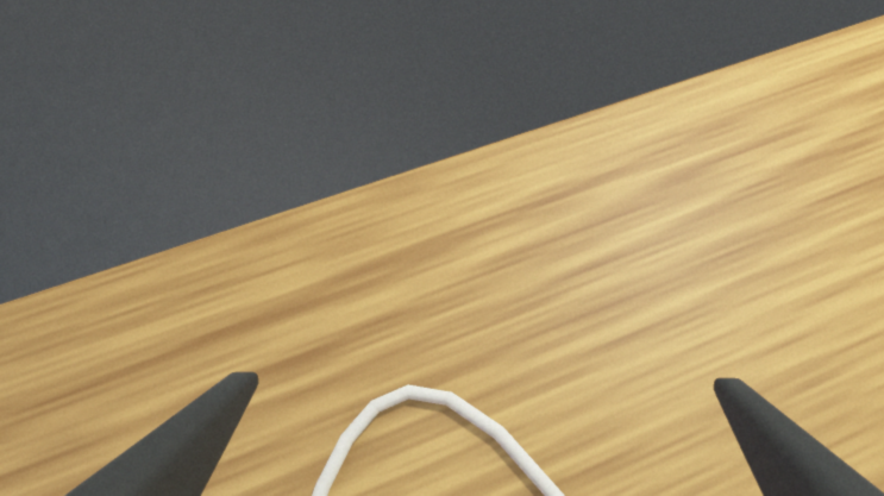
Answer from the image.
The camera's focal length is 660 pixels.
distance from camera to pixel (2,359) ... 24.6 centimeters.
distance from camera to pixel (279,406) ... 24.1 centimeters.
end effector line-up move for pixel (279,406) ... Left 7.8 centimeters, down 6.8 centimeters.
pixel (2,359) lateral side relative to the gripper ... Left.
